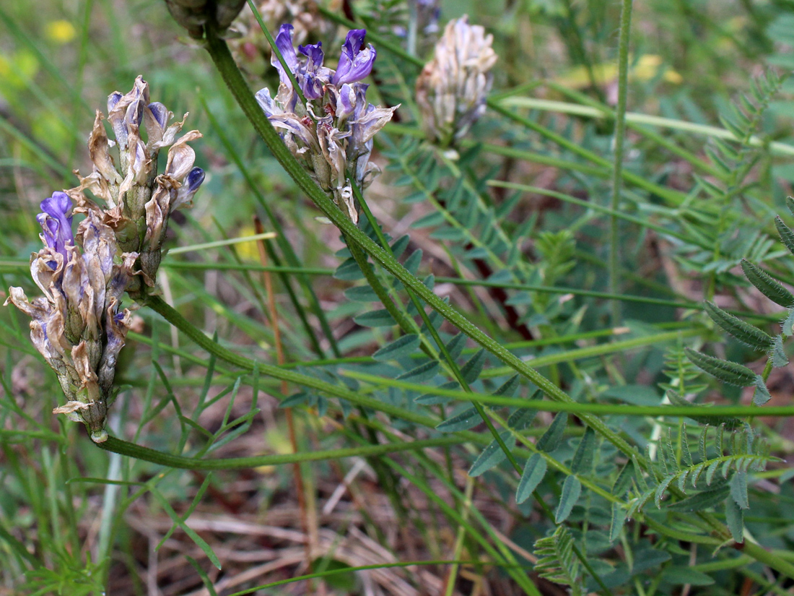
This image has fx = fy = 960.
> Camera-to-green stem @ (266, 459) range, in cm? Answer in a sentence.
That's 15.9 cm.
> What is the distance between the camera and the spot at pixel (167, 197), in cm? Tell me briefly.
Approximately 14.6 cm.
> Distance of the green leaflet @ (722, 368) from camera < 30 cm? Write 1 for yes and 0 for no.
1
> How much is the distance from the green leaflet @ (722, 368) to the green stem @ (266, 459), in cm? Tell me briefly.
Looks like 7.4 cm.
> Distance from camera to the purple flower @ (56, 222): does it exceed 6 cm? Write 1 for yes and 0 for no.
1
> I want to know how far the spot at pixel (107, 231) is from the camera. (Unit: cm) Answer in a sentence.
That's 14.3 cm.
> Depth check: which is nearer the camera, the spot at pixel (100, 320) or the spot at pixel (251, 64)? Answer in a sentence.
That would be the spot at pixel (100, 320).
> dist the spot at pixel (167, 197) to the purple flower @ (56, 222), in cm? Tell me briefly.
Roughly 1.7 cm.
